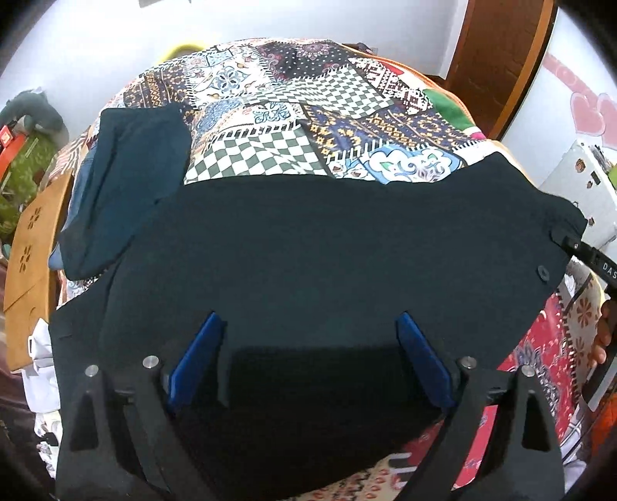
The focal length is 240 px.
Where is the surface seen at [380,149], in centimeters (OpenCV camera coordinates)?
(8.7, -12.1, 26.3)

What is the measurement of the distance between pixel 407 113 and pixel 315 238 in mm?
334

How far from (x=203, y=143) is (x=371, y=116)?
27.5 cm

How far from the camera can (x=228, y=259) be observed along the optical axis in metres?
0.154

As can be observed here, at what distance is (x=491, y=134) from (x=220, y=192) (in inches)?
58.74

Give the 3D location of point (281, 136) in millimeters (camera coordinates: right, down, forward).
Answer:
(-35, -139, 269)

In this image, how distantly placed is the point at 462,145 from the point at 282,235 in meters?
0.302

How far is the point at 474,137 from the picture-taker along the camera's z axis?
0.973ft

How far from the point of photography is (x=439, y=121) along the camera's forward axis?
1.087 ft

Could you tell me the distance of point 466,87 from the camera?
53.19 inches

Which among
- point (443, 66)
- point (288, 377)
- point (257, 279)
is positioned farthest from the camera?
point (443, 66)

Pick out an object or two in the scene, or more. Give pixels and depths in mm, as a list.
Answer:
- folded blue garment [127,185]: 276 mm
- dark pants [328,251]: 156 mm
- patchwork bedspread [269,115]: 277 mm

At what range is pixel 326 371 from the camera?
4.45 inches

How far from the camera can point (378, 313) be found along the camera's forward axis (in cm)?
13.2

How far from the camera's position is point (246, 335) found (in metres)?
0.125

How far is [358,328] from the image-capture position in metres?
0.126

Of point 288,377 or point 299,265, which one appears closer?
point 288,377
